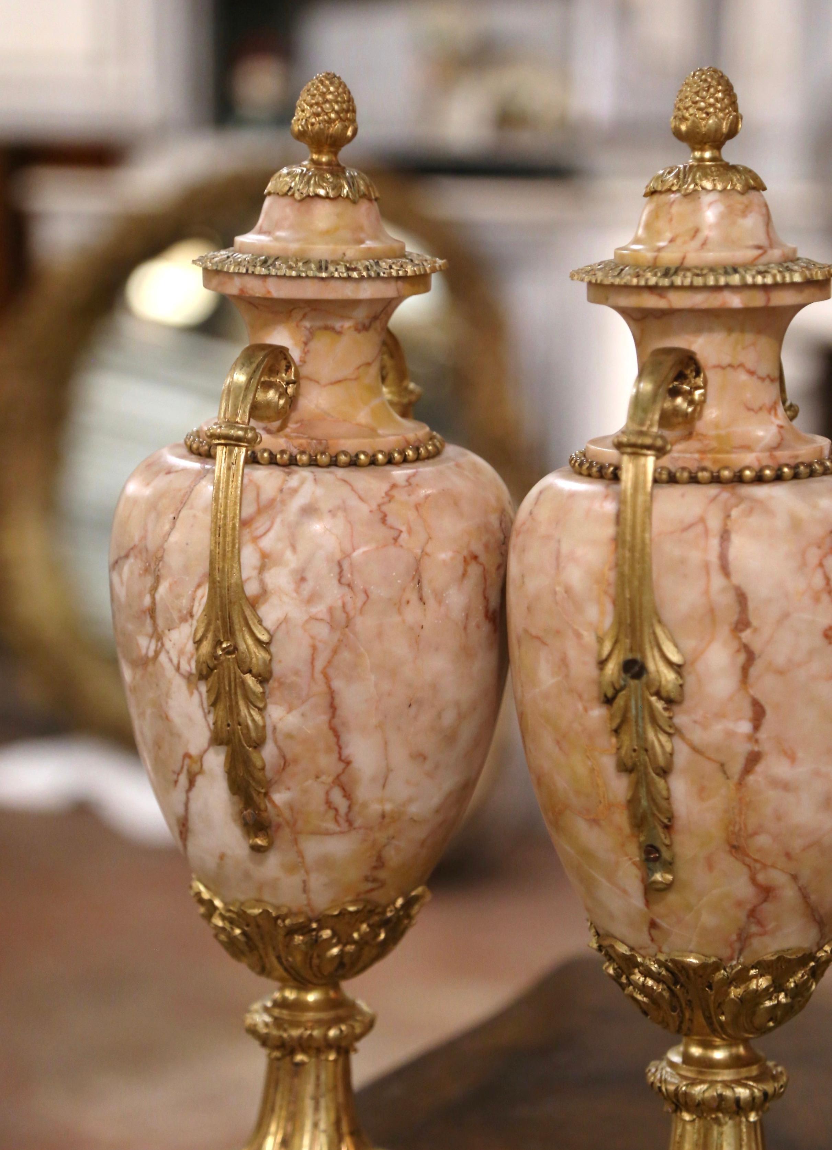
Prompt: Determine whether the marble neck at pixel 330,372 is narrower than 1 in. Return JSON.
Response: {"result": false}

Prompt: 2.3 in wide hole, the marble lid at pixel 322,201 pass or not
Return JSON.
Response: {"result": false}

Prompt: Figure out the length of the gilt bronze lid rim at pixel 320,266. (Unit: inches) Return JSON.
Response: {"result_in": 3.3}

Prompt: What is the real-world size of the beaded bronze band at pixel 326,455 at its longest (inches)? Return JSON.
Response: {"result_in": 3.3}

Prompt: The pink marble urn body at pixel 324,589 — how wide is it in reality (inches)? Return JSON.
Response: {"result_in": 5.1}

